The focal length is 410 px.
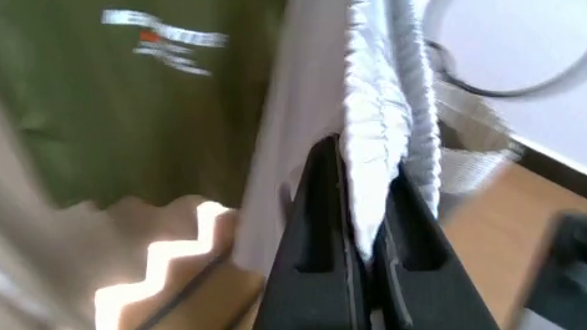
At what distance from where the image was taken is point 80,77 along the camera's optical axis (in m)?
0.55

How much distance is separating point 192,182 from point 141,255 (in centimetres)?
37.3

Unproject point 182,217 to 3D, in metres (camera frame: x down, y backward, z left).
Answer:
(0.134, -1.062, 0.289)

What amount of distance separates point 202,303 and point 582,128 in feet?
4.33

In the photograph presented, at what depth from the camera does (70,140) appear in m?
0.63

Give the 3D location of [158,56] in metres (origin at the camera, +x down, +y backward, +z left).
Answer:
(-0.145, -0.543, 0.179)

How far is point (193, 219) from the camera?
109.2 cm

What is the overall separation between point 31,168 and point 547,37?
1367 mm

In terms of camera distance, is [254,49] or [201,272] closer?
[254,49]

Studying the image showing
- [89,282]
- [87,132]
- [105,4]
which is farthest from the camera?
[89,282]

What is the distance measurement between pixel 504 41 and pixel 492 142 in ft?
1.58

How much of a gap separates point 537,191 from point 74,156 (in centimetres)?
141.7

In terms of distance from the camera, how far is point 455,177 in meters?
0.91

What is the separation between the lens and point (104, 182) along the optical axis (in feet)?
2.28

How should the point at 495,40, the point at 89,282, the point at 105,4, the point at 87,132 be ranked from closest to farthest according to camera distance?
1. the point at 105,4
2. the point at 87,132
3. the point at 89,282
4. the point at 495,40

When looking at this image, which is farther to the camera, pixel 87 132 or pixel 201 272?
pixel 201 272

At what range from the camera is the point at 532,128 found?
1387 mm

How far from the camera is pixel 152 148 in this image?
65.6 cm

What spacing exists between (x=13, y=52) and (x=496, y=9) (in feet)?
4.16

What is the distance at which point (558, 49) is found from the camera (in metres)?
1.18

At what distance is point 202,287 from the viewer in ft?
3.63

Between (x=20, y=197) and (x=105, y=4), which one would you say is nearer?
(x=105, y=4)

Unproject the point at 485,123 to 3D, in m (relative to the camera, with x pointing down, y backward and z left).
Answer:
(-0.107, -0.994, -0.488)
